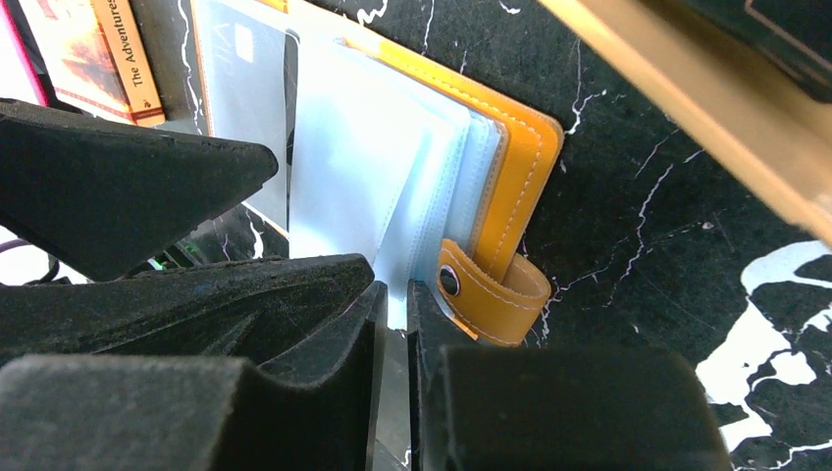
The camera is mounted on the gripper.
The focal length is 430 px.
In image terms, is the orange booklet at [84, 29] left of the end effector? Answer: yes
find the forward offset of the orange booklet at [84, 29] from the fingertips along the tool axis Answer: 14.2 centimeters
